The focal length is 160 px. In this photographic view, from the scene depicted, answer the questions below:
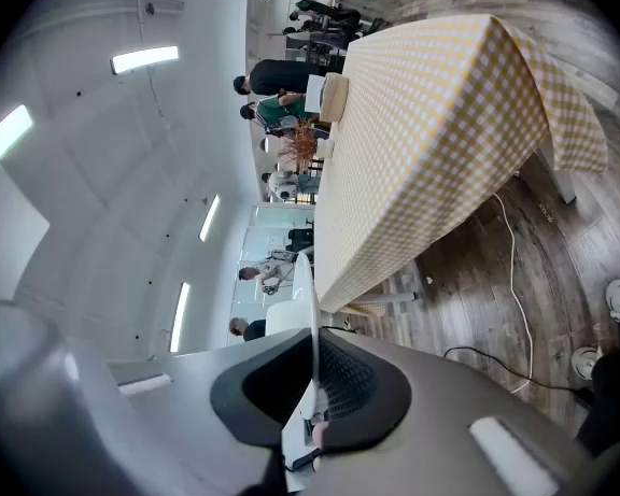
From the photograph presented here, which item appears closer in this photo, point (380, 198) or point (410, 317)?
point (380, 198)

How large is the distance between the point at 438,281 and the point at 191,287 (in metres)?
4.657

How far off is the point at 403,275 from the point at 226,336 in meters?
3.742

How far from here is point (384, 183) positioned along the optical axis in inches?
10.04

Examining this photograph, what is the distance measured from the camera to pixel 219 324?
10.807ft

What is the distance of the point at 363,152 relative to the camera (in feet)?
1.154

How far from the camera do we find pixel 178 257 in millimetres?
3122

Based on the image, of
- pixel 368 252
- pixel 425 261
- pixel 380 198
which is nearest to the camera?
pixel 380 198

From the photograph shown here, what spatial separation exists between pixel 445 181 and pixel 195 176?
4.975 m

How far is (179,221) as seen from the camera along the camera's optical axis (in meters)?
3.235

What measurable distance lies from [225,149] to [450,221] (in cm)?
479.4

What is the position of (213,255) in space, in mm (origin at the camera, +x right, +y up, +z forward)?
(-2594, -209, 4047)

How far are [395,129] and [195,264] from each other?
4698 millimetres

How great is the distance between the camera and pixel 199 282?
3622 millimetres

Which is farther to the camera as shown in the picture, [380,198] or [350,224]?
[350,224]

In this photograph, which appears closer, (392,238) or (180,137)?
(392,238)

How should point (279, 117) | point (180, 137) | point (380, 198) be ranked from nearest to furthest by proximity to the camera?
point (380, 198)
point (279, 117)
point (180, 137)

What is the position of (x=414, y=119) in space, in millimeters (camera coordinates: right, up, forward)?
(142, 176, 163)

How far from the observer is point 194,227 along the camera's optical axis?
368.1 centimetres

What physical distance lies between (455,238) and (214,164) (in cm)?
517.9

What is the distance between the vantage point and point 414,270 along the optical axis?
107.9 centimetres

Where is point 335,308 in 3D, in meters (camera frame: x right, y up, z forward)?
(0.154, -0.372, 0.960)

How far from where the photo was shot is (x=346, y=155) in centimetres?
49.7
